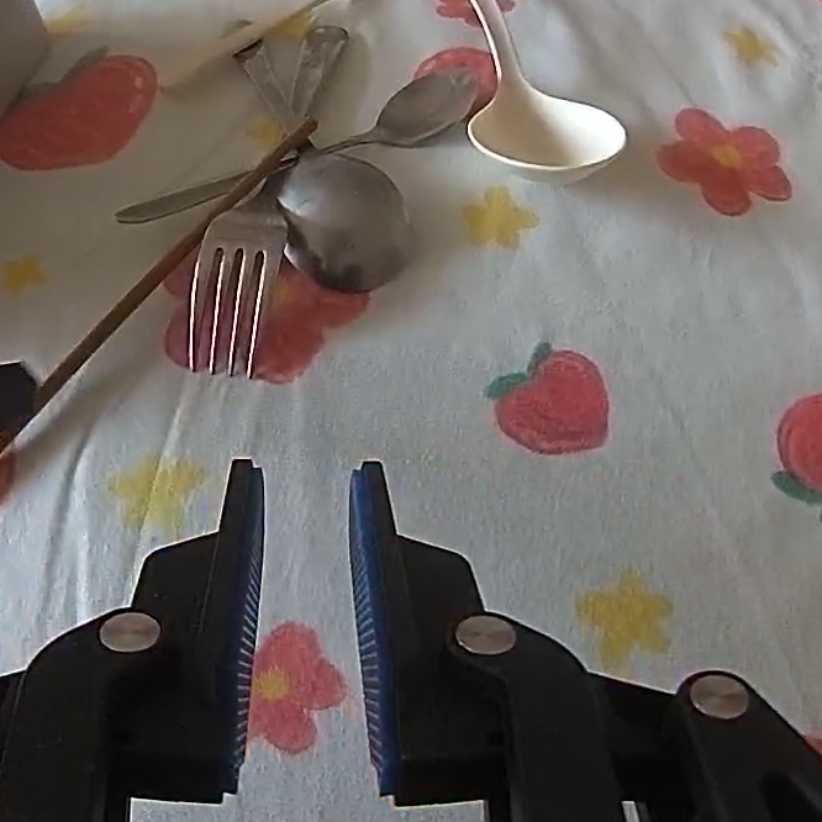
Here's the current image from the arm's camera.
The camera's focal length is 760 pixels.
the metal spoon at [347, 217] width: 3.9 cm
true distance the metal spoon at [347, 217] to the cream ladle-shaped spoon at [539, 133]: 8.5 cm
